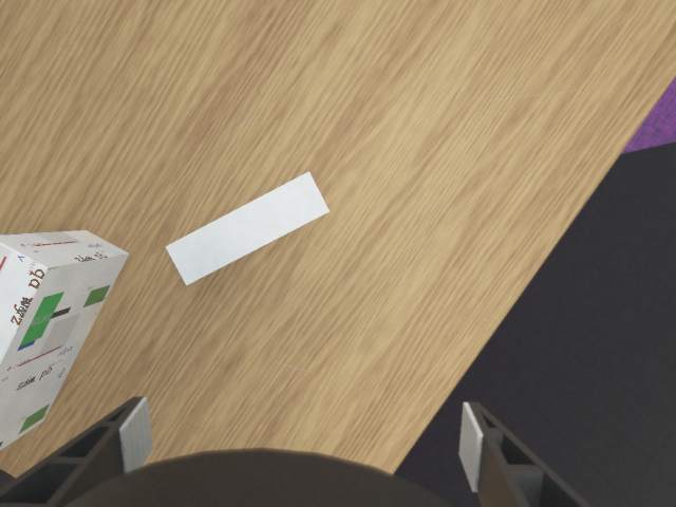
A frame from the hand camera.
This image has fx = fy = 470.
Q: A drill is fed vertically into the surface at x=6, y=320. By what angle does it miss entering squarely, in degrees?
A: Approx. 0 deg.
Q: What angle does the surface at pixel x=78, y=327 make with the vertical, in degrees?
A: Approx. 0 deg.
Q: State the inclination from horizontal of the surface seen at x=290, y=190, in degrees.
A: Approx. 0 deg.
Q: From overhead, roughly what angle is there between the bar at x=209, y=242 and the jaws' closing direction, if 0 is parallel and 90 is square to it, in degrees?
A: Approx. 28 deg.
